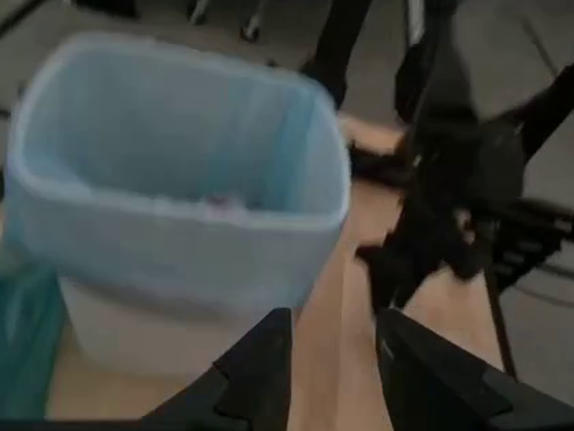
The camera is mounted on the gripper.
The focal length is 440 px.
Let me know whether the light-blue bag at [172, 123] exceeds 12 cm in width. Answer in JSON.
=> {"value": true}
